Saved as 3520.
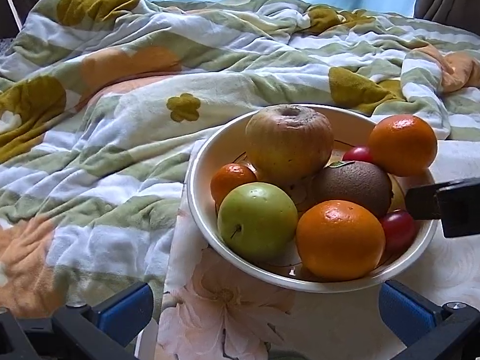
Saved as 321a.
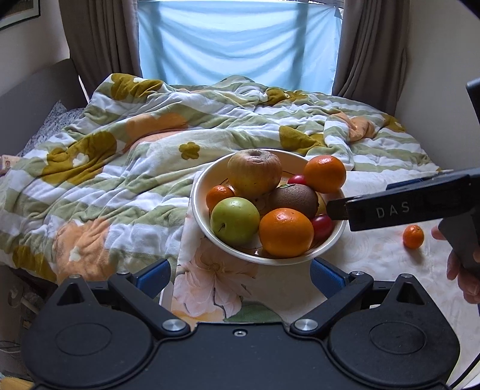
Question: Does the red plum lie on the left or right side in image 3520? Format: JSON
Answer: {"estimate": "right"}

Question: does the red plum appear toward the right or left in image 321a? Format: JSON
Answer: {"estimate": "right"}

